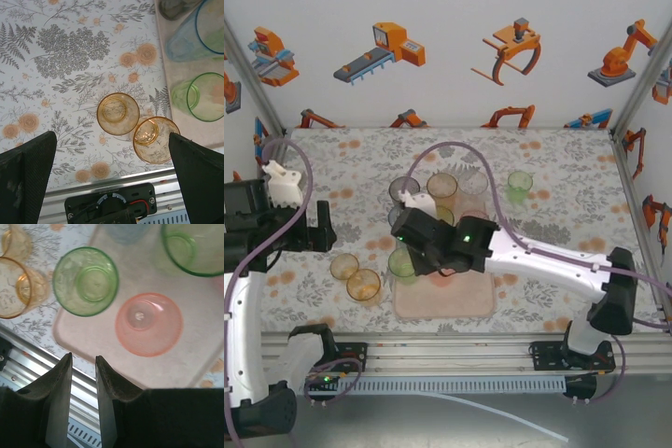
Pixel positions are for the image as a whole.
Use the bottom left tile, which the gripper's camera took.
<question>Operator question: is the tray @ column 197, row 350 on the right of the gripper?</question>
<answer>yes</answer>
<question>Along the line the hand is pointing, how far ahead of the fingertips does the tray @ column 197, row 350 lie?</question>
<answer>roughly 10 cm</answer>
